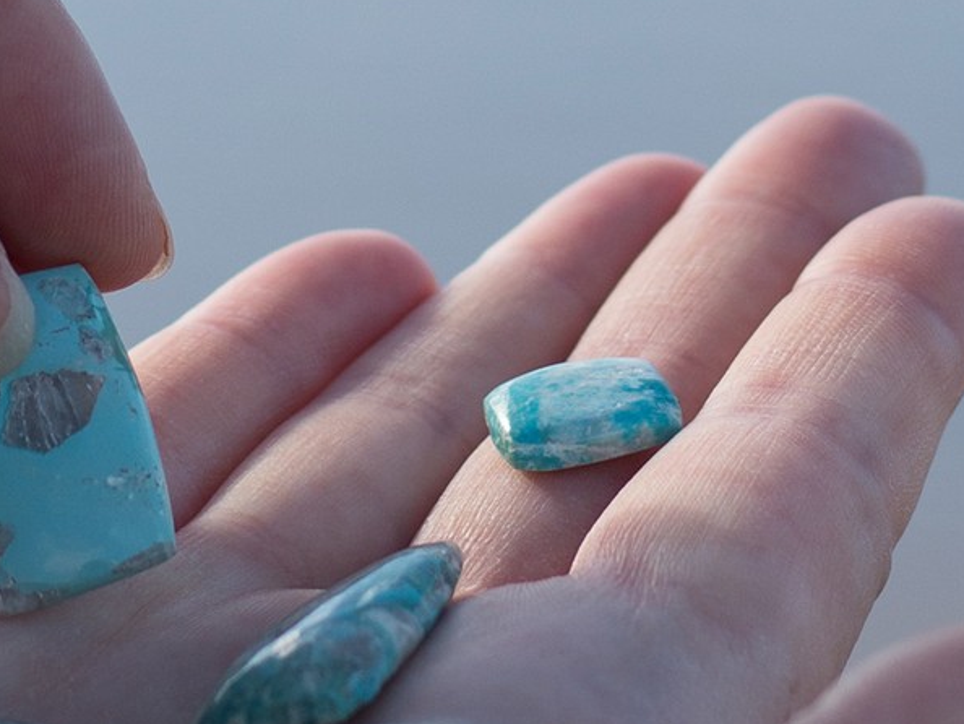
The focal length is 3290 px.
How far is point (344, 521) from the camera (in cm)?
30.8
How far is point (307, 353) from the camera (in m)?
0.345
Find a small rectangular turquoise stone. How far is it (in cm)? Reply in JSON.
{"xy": [52, 460], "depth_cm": 28.6}
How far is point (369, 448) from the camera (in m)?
0.317
